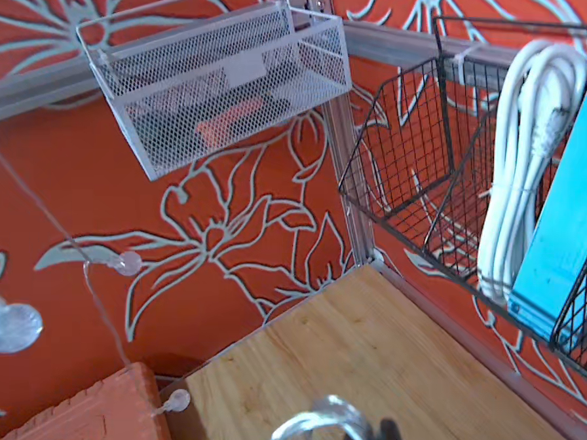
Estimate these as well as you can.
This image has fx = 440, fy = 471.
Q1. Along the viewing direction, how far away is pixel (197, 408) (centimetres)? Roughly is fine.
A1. Close to 67 centimetres.

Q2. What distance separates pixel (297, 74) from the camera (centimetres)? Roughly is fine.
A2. 49 centimetres or so.

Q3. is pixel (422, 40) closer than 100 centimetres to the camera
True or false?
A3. True

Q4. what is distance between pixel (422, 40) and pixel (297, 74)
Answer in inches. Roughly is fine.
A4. ~6 inches

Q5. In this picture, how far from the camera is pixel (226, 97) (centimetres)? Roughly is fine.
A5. That's 47 centimetres.

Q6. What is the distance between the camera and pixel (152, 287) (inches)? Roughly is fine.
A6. About 28 inches.

